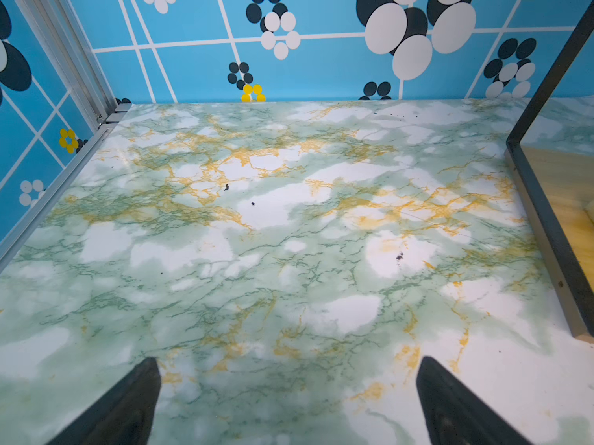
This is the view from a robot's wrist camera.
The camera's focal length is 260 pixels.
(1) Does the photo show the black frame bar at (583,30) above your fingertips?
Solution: Yes.
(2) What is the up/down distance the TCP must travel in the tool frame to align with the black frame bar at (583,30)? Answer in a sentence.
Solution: Looking through the wrist camera, the vertical separation between the gripper's forward line and the black frame bar at (583,30) is 120 millimetres up.
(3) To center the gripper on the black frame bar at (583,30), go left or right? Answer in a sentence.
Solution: Relative to the gripper, the black frame bar at (583,30) is on the right.
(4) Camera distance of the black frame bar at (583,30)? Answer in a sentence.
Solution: From where the picture was taken, the black frame bar at (583,30) is about 213 millimetres away.
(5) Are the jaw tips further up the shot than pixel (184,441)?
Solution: Yes.
